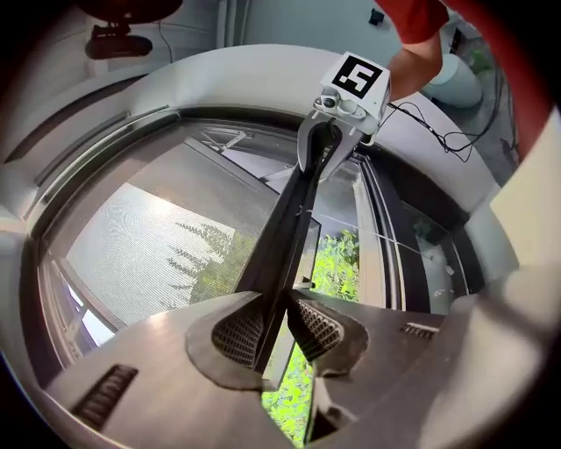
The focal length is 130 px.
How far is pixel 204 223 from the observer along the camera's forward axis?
0.408 m

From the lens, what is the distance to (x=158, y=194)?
0.351 metres

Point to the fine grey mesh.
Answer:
[158,245]

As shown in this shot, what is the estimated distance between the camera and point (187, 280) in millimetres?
313

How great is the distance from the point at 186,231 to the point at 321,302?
1.417 ft

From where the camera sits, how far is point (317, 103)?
16.0 centimetres

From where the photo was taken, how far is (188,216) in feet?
1.266

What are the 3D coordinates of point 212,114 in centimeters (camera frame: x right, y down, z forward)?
(-25.8, -42.7, 39.3)

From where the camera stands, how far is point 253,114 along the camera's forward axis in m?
0.373

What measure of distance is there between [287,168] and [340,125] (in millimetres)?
333

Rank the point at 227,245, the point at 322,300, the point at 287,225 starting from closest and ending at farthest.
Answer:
the point at 322,300 < the point at 287,225 < the point at 227,245

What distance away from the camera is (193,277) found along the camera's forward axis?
32.5 cm

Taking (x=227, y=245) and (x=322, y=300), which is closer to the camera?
(x=322, y=300)

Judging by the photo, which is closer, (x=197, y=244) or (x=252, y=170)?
(x=197, y=244)

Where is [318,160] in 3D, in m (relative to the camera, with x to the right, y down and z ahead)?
(0.068, -0.112, 0.212)

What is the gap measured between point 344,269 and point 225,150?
0.717 m

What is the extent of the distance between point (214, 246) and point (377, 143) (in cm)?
63.7

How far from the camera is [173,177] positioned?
15.77 inches
